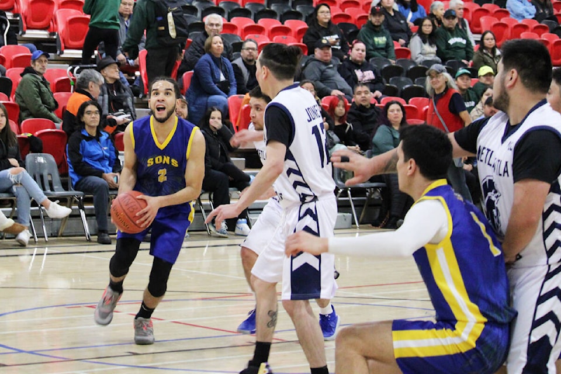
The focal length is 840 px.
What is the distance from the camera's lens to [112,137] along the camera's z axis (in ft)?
35.9

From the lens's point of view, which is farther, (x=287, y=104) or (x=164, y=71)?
(x=164, y=71)

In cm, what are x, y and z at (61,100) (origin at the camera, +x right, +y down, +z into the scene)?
(-295, -117, 1132)

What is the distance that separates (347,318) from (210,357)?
1.48 m

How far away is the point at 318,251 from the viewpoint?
3.08 meters

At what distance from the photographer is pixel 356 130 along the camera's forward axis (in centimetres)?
1226

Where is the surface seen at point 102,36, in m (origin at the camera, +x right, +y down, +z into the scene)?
(-2.46, -2.08, 11.62)

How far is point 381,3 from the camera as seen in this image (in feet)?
51.9

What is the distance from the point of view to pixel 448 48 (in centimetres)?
1590

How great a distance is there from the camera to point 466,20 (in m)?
17.6

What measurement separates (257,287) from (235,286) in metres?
2.79

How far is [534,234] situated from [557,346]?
449 mm

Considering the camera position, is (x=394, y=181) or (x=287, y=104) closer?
(x=287, y=104)

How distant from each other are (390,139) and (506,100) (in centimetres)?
829

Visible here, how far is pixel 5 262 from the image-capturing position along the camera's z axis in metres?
8.51

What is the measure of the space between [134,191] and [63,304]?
1757 mm

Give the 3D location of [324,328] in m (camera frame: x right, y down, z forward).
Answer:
(0.29, 0.94, 5.61)

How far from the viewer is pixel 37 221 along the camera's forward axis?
10.3 meters

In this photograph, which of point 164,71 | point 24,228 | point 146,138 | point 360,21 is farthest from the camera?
point 360,21

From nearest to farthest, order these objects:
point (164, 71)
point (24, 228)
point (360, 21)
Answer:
point (24, 228)
point (164, 71)
point (360, 21)

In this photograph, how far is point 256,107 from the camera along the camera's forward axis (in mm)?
5758

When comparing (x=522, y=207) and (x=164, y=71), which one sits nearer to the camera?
(x=522, y=207)

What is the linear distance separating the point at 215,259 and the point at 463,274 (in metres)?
6.05
